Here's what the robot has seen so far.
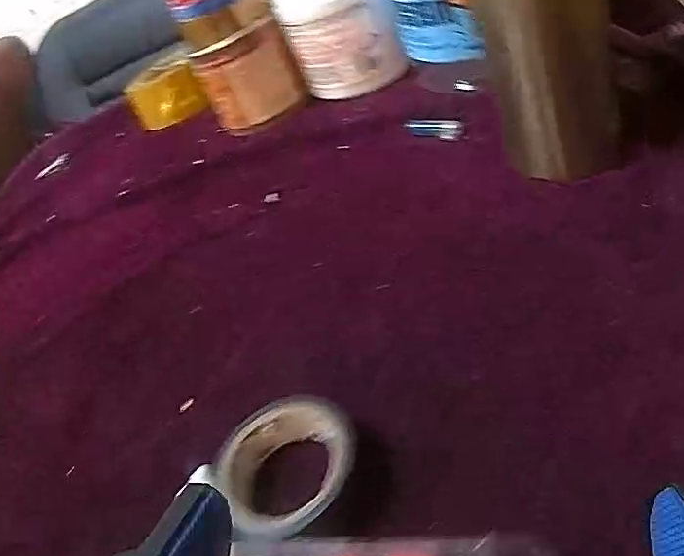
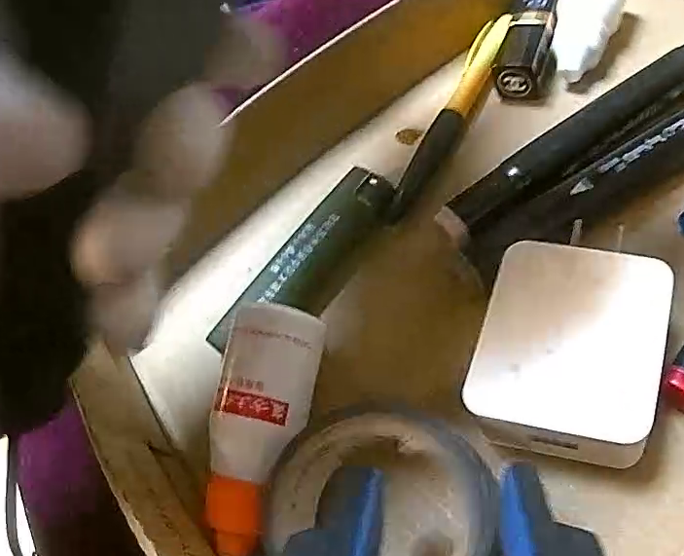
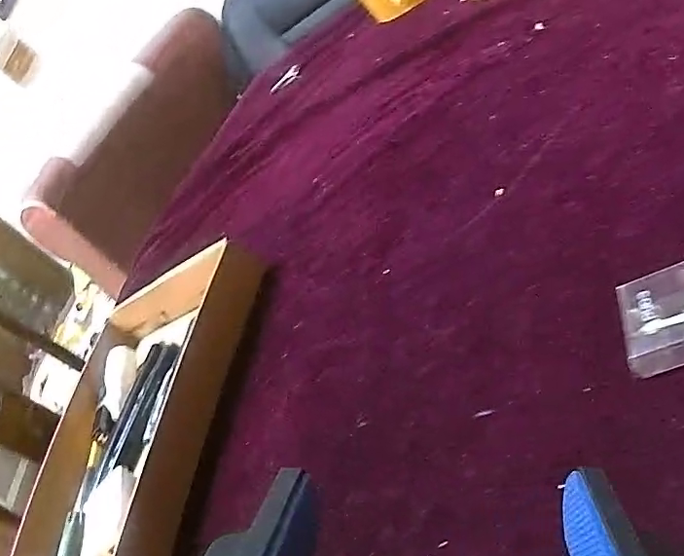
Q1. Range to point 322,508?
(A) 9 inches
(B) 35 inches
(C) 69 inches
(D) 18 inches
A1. A

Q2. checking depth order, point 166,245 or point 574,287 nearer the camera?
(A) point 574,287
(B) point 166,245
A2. A

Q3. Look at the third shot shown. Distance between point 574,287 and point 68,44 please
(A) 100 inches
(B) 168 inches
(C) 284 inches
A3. A

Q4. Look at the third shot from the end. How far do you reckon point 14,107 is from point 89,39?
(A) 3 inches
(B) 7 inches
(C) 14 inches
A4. C

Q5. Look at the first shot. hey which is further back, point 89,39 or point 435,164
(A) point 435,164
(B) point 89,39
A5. B

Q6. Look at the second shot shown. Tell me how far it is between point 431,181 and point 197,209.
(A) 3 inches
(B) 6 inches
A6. A

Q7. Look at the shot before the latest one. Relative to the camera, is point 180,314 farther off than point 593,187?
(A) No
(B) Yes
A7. B

